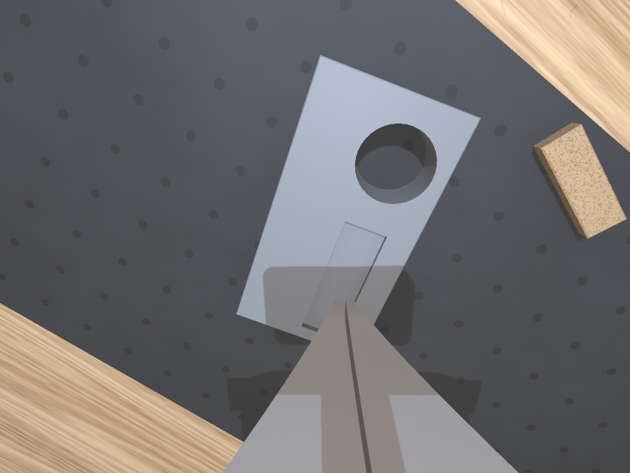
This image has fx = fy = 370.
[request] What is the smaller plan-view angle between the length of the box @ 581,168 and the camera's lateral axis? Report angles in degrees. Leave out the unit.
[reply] 54
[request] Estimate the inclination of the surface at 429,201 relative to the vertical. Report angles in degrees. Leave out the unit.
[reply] 90
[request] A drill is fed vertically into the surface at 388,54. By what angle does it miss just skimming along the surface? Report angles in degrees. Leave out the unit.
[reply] 90
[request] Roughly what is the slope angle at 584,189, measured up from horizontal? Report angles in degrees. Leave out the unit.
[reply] 0
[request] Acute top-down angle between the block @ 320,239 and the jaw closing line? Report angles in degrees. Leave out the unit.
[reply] 70
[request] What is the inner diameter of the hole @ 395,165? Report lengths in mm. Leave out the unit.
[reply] 35
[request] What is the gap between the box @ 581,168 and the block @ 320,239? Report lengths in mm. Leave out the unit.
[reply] 36
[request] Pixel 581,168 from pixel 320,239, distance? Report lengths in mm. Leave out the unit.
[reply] 123
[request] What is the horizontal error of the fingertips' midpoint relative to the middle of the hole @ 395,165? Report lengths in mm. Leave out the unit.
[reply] 44
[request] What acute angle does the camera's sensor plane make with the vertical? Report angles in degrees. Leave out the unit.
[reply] 67
